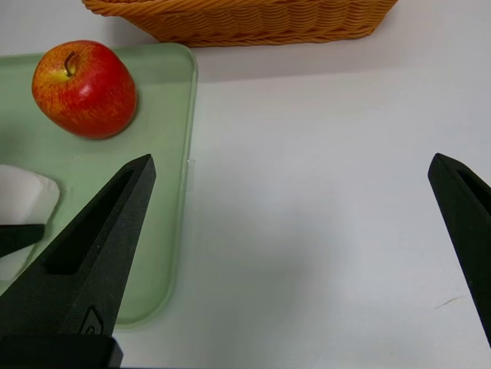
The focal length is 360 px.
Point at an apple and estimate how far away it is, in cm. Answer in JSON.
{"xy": [84, 92], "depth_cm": 27.8}
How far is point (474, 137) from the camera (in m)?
0.29
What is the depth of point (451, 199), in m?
0.10
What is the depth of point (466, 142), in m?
0.29
